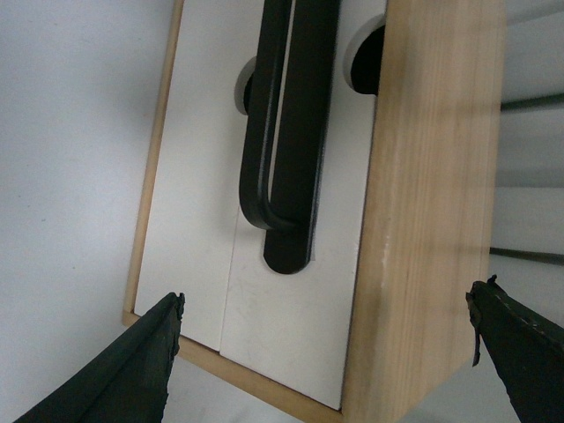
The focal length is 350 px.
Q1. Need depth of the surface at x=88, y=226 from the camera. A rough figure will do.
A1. roughly 26 cm

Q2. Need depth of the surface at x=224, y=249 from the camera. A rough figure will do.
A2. roughly 21 cm

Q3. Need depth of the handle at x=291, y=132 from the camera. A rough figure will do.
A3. roughly 17 cm

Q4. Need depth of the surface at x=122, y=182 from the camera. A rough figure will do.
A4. roughly 28 cm

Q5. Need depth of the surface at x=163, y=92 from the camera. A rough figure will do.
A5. roughly 29 cm

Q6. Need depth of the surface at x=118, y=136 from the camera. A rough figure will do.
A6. roughly 27 cm

